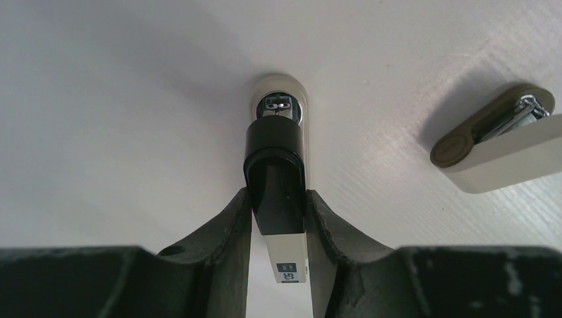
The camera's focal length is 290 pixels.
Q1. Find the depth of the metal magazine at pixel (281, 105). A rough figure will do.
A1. 0.17 meters

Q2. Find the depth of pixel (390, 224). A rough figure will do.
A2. 0.22 meters

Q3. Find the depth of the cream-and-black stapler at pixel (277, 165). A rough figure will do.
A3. 0.12 meters

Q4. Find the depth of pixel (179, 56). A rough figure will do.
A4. 0.17 meters

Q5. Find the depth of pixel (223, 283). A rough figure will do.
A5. 0.06 meters

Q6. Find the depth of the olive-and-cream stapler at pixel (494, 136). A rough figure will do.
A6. 0.15 meters

